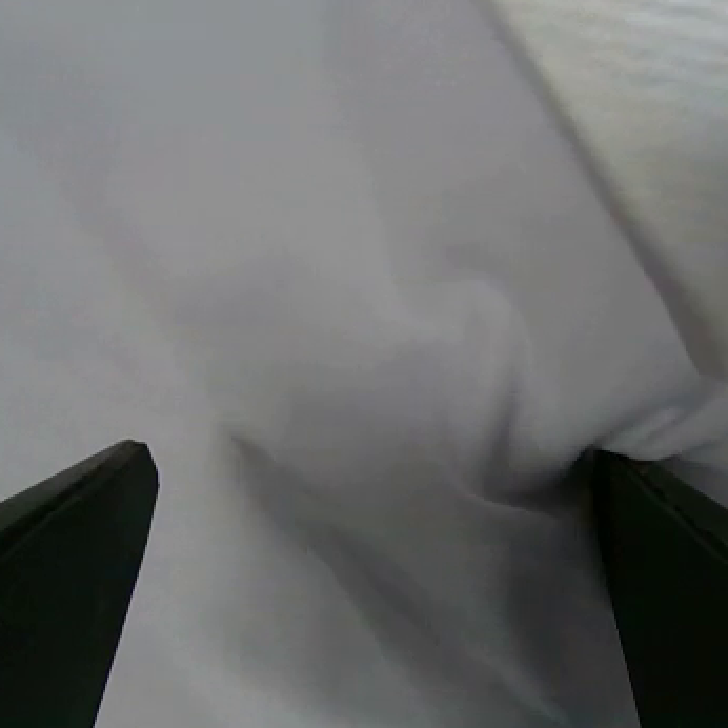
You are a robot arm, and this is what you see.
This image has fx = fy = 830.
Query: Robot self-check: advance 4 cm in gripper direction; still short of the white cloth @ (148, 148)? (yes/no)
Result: yes
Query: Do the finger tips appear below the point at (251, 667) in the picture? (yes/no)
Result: no
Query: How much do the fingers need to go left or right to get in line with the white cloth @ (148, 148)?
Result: 4.9 cm left
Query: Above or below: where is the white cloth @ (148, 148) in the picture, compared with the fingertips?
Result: above
